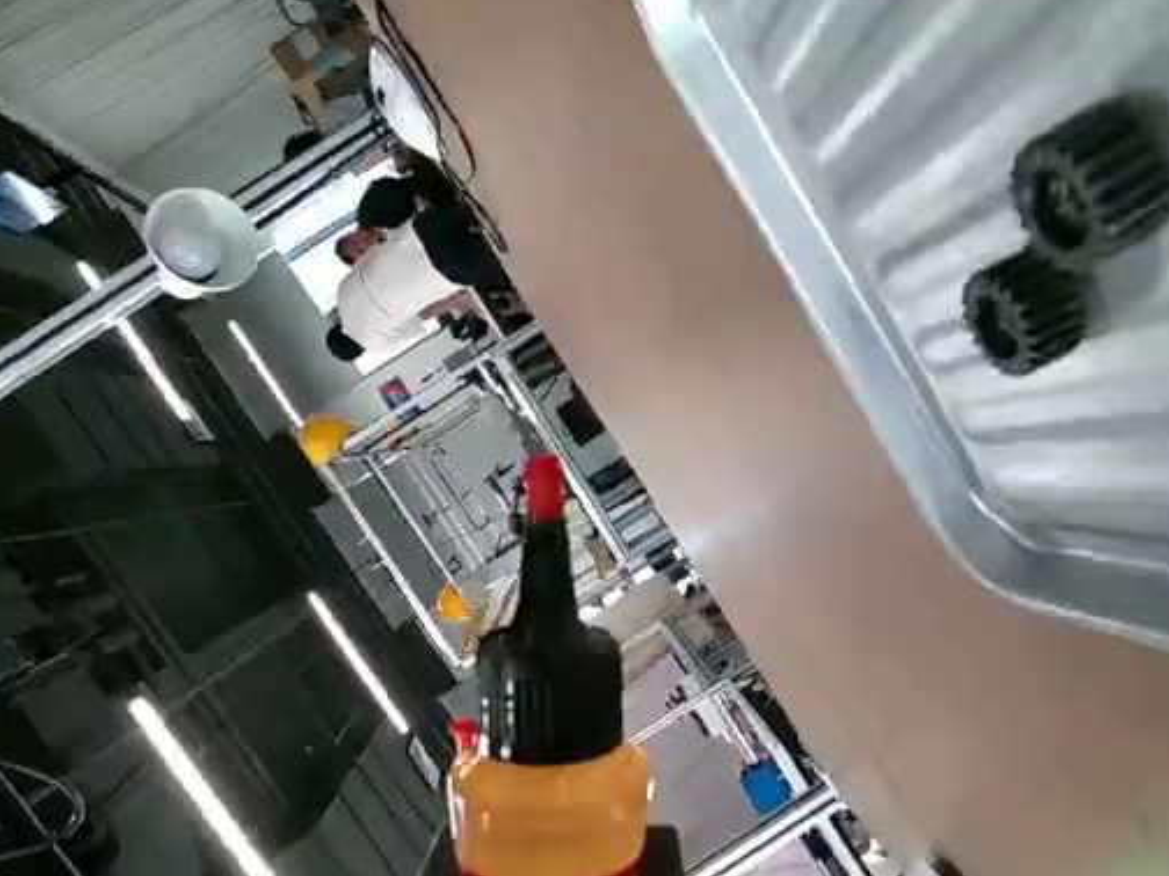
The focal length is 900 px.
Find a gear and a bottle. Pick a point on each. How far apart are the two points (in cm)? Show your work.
Gear: at (1098, 181), depth ≈ 12.6 cm
Bottle: at (550, 791), depth ≈ 12.3 cm
Difference across the image ≈ 11.5 cm
Depth difference = 12.6 - 12.3 = 0.3 cm
Straight-line distance = √(difference across the image² + depth difference²) = √(11.5² + 0.3²) = 11.5 cm
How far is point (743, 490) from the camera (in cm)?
58.5
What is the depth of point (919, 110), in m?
0.168
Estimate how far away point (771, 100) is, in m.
0.221
